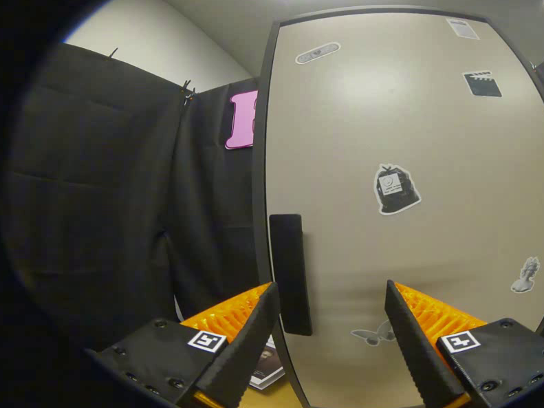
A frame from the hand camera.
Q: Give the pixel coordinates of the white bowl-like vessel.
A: not in frame
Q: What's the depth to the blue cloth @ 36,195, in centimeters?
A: not in the image
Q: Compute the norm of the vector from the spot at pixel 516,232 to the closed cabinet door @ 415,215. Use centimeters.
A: 11.5 centimetres
